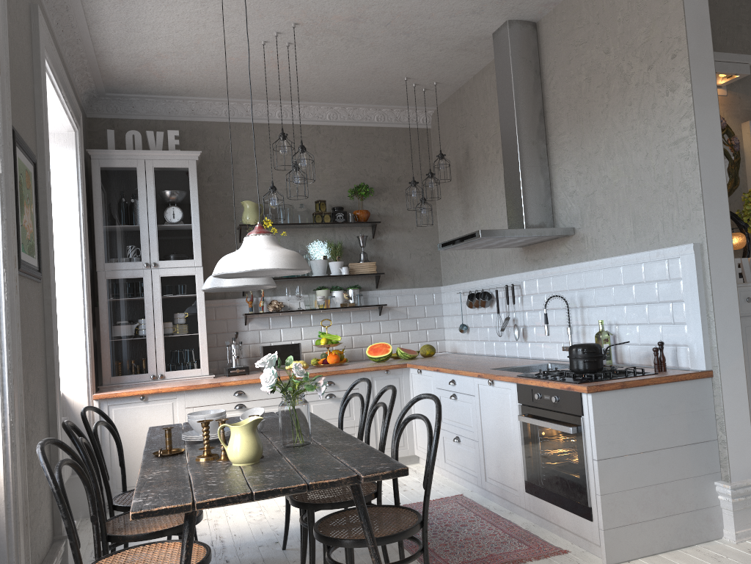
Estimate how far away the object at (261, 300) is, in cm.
584.9
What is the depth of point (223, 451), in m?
2.583
